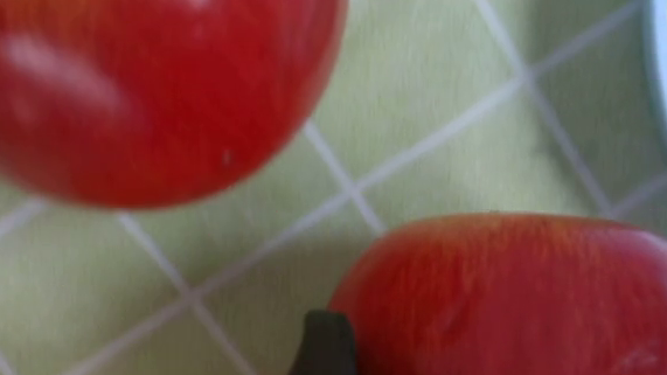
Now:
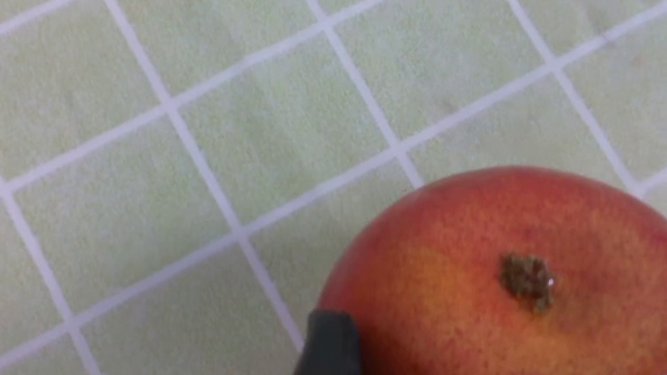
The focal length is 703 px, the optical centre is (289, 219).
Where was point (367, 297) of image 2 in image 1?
moved
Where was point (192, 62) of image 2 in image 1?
out of view
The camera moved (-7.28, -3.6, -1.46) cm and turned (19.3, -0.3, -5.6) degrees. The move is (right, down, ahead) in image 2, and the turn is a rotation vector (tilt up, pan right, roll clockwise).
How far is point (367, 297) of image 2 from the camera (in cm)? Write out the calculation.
In image 1: it moved, so can't triangulate
Estimated depth: about 11.0 cm
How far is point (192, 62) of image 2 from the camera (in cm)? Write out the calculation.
In image 1: out of view, so can't triangulate
Estimated depth: about 20.0 cm
